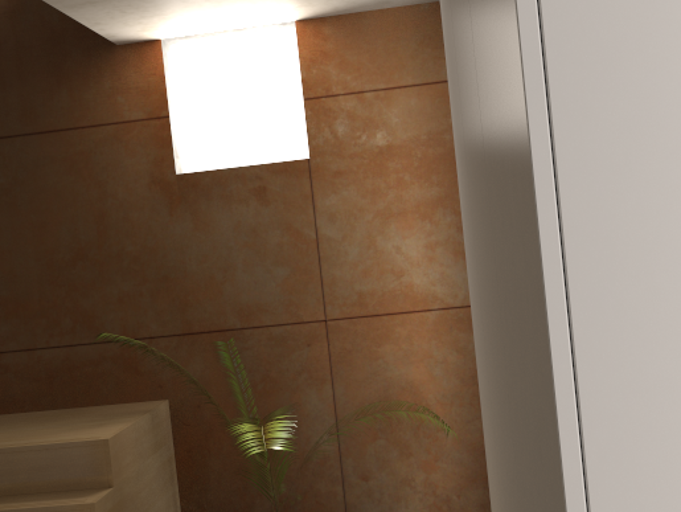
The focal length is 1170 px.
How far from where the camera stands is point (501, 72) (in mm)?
1376

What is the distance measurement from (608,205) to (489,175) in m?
0.71

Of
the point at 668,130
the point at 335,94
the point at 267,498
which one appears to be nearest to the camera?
the point at 668,130

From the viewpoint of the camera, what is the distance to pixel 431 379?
16.8ft

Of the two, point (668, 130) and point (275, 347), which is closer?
point (668, 130)

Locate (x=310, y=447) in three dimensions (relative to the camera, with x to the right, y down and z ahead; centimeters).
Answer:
(-14, 85, 518)

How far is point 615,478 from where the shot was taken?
1125 mm

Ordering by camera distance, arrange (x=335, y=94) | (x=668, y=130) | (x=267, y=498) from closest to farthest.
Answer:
(x=668, y=130), (x=267, y=498), (x=335, y=94)

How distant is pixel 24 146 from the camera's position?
5.25 m

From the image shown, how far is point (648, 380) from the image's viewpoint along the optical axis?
112cm

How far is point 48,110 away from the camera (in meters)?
5.24

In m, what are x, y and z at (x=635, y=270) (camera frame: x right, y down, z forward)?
(0.28, 0.01, 1.12)

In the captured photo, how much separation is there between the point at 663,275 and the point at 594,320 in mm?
75

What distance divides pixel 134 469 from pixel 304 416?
927 millimetres

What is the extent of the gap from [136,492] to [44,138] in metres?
1.71

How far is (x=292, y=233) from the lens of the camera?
5167 millimetres

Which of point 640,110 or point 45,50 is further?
point 45,50

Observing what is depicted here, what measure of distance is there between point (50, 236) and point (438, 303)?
5.79 feet

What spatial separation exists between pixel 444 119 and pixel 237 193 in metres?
0.96

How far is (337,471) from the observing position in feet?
17.0

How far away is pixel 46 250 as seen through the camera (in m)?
5.25

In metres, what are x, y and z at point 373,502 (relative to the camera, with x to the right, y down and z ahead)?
(0.14, 1.09, 5.16)
